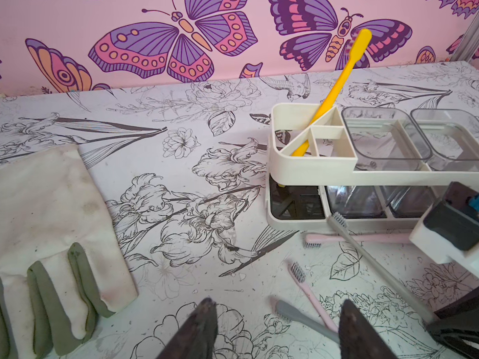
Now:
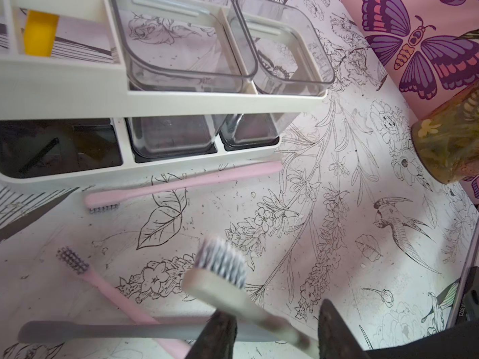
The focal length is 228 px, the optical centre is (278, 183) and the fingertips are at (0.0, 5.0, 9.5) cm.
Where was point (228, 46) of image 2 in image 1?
[404, 141]
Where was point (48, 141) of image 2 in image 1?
[289, 202]
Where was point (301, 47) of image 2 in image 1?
[466, 135]
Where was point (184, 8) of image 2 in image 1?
[373, 124]
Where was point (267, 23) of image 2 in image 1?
[432, 123]
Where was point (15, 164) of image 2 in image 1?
[277, 212]
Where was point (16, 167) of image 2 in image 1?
[277, 214]
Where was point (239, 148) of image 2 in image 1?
[405, 217]
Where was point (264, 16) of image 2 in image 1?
[430, 119]
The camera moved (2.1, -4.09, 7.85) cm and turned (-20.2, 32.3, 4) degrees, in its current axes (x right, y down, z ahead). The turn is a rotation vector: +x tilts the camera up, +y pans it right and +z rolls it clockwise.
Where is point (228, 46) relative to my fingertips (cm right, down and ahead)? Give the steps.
Match in image 1: (404, 141)
Lens distortion: small
Without the rotation = (404, 141) rotated by (20.2, -32.3, -4) degrees = (264, 54)
Disparity in x = 264 - 228 = 36 px
Pixels from centre = 264 - 278 = -14 px
Depth = (focal length * move right - pixels from centre * move ahead) / disparity = (228 * 2.1 - (-14) * 7.85) / 36 = (478.8 - (-109.9)) / 36 = 588.7 / 36 = 16.4 cm
Right of the camera ~ -3.6 cm
Down from the camera ~ -9.2 cm
Offset = (right, down, depth) - fingertips = (-3.6, -9.2, 16.4) - (0.0, 5.0, 9.5) = (-3.6, -14.2, 6.9) cm
If I closed now, would that point be between the fingertips? no
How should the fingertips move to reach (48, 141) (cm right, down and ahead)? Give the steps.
Match in image 1: (289, 202)
Lens distortion: small
Without the rotation = (289, 202) rotated by (20.2, -32.3, -4) degrees = (143, 119)
Disparity in x = 143 - 48 = 95 px
Pixels from centre = 143 - 278 = -135 px
Depth = (focal length * move right - pixels from centre * move ahead) / disparity = (228 * 2.1 - (-135) * 7.85) / 95 = (478.8 - (-1059.75)) / 95 = 1538.55 / 95 = 16.2 cm
Right of the camera ~ -16.4 cm
Down from the camera ~ -2.8 cm
Offset = (right, down, depth) - fingertips = (-16.4, -2.8, 16.2) - (0.0, 5.0, 9.5) = (-16.4, -7.8, 6.7) cm
If I closed now, would that point be between the fingertips? no
